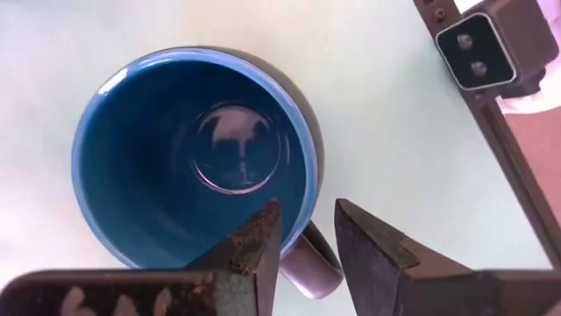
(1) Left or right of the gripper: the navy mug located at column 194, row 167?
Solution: left
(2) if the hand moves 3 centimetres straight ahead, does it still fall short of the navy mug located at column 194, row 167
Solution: yes
